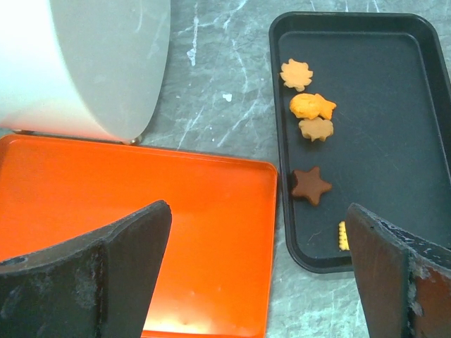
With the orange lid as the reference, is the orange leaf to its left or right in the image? right
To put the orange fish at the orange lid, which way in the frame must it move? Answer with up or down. down
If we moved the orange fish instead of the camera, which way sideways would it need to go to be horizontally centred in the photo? left
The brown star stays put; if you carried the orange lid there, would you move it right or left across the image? right
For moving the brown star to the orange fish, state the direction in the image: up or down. up
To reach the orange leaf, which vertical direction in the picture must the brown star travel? up
